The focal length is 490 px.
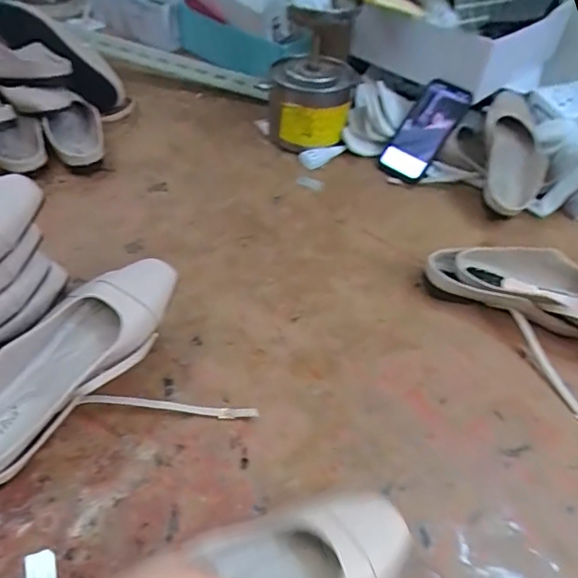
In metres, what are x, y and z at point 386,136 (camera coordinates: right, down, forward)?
(0.156, -0.243, 0.775)

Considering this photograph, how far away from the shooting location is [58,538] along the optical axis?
1.317ft

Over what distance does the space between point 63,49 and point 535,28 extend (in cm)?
81.4

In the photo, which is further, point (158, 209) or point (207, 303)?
point (158, 209)

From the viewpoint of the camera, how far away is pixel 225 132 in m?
0.84

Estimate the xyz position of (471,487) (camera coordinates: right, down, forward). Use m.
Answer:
(0.167, 0.182, 0.448)

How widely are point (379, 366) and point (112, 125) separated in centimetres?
60.0

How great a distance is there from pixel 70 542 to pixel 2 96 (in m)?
0.74

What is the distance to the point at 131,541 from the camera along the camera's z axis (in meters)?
0.40

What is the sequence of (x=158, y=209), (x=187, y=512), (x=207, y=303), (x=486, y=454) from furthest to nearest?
(x=158, y=209), (x=207, y=303), (x=486, y=454), (x=187, y=512)

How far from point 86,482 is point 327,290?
0.33m

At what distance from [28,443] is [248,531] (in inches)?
8.11

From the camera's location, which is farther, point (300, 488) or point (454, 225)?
point (454, 225)

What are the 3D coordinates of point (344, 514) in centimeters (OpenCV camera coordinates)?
(4.3, 17.7, 38.3)

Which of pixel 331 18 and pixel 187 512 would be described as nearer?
pixel 187 512

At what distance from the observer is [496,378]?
530mm

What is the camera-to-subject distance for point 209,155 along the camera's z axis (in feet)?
2.63

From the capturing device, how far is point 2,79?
0.81 m

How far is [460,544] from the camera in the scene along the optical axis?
41.4 centimetres

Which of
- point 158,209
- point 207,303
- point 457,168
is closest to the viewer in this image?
point 207,303

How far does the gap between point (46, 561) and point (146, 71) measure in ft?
3.02

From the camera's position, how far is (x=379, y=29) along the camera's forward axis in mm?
752

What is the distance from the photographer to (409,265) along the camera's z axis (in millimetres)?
647
